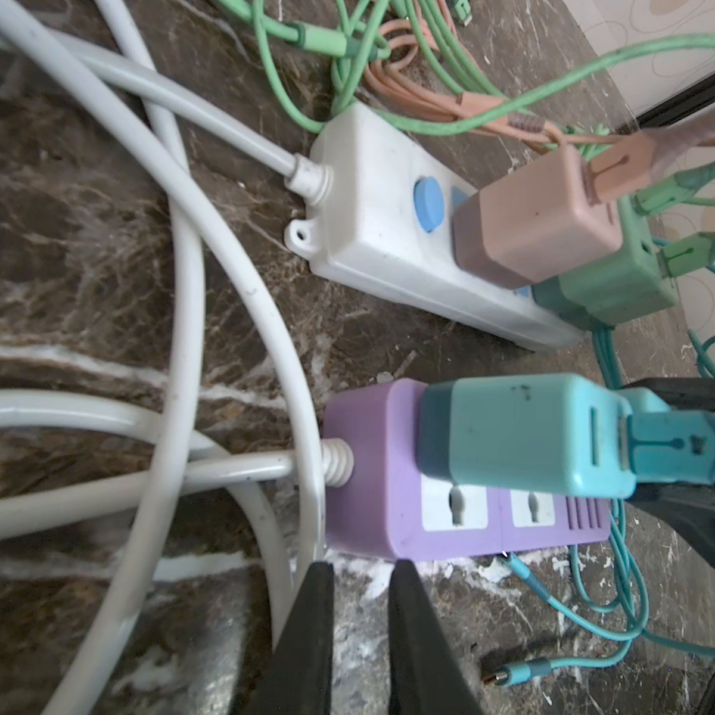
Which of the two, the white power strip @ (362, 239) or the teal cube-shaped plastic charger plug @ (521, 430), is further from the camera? The white power strip
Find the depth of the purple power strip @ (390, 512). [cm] Approximately 10.6 cm
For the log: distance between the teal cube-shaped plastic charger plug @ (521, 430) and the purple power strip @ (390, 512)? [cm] Approximately 3.9 cm
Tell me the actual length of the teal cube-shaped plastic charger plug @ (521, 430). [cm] Approximately 5.2 cm
